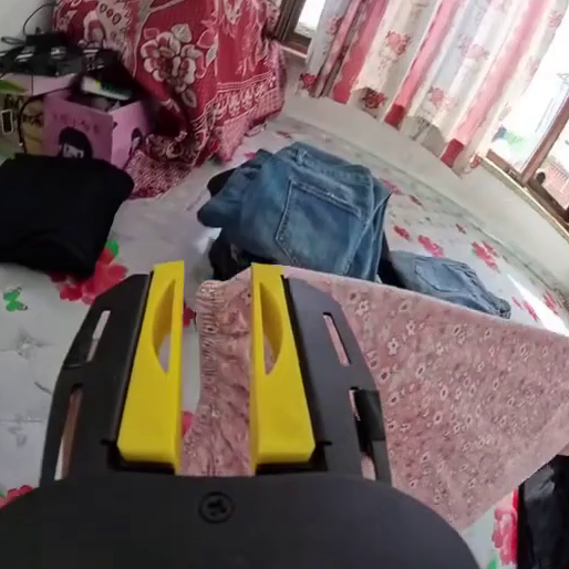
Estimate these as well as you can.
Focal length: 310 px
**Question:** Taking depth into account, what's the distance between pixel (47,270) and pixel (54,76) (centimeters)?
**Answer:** 37 cm.

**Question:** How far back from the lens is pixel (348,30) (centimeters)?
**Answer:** 115 cm.

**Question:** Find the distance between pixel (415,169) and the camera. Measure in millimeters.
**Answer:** 1641 mm.

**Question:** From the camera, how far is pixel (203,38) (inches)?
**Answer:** 22 in.

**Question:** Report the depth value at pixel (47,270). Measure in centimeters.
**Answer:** 42 cm.

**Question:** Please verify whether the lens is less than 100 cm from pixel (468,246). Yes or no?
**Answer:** No.

